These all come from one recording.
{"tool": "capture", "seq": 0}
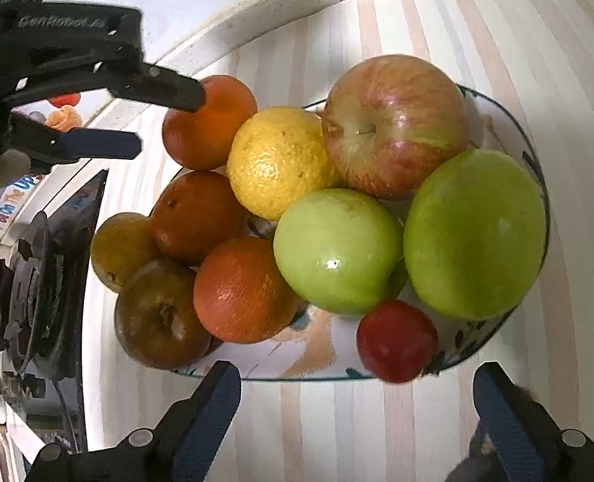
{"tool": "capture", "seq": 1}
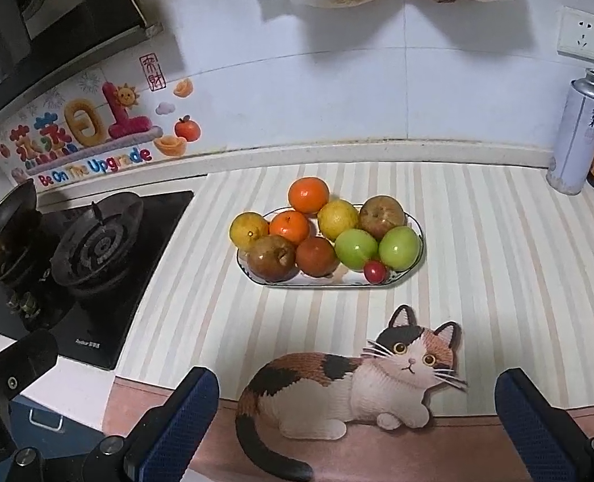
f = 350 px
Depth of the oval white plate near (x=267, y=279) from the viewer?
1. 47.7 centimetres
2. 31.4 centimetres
1.
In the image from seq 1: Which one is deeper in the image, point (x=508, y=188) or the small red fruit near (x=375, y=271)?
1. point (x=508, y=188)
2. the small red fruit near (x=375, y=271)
1.
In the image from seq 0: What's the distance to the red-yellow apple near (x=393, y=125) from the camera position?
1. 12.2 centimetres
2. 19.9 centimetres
1.
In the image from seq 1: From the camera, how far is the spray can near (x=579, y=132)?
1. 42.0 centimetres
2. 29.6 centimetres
1.
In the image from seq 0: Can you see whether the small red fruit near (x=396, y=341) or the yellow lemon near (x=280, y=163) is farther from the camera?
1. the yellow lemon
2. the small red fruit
1.
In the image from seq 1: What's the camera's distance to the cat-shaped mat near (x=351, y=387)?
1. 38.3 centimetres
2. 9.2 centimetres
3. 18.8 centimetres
1.
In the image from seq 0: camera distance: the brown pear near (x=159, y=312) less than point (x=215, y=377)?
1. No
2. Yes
1.
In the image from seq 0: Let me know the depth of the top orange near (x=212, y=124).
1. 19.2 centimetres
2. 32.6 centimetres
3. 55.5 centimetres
1.
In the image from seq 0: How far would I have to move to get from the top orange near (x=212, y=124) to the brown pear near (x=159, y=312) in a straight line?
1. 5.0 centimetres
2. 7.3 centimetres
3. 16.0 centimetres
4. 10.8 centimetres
4.
